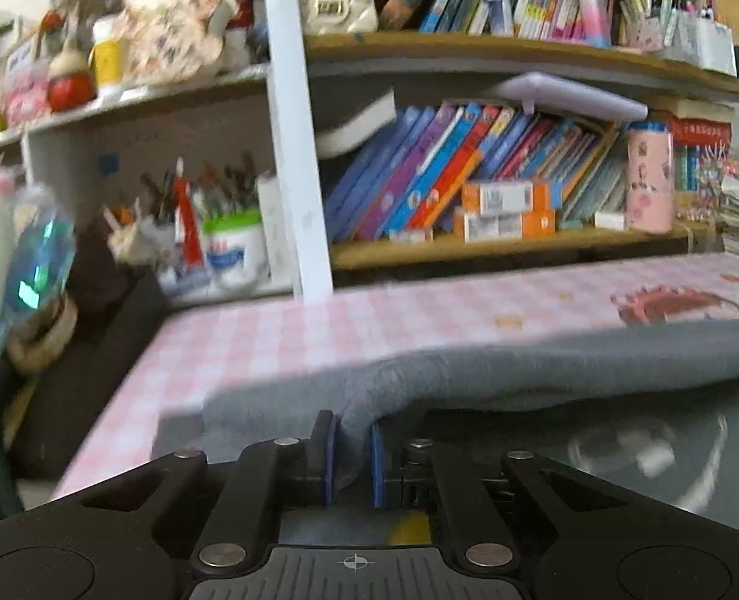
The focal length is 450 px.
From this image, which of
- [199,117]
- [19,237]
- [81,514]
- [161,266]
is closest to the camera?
[81,514]

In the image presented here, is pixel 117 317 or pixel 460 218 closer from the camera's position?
pixel 117 317

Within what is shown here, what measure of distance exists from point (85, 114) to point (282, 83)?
30.5 centimetres

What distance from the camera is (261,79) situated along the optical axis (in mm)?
569

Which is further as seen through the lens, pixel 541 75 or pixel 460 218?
pixel 460 218

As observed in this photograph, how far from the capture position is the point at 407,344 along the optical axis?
0.431 metres

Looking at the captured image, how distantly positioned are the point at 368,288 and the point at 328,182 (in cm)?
16.5

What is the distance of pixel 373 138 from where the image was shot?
0.624 m

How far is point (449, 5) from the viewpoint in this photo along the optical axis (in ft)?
1.853

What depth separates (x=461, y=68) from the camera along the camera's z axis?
63.4 cm

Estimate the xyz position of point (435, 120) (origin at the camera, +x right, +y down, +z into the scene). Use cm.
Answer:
(9.6, -26.1, 62.2)

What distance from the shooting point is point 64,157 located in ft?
2.047

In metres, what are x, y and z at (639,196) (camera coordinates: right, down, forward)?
(0.431, -0.168, 0.623)

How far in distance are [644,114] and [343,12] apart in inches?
17.97

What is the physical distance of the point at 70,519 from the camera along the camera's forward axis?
0.059 meters

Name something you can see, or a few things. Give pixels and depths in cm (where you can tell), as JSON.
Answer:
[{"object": "grey garment", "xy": [570, 373]}, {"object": "pink checked tablecloth", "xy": [259, 336], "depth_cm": 47.6}]

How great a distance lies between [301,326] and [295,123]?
242 millimetres

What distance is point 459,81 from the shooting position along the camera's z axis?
25.74 inches
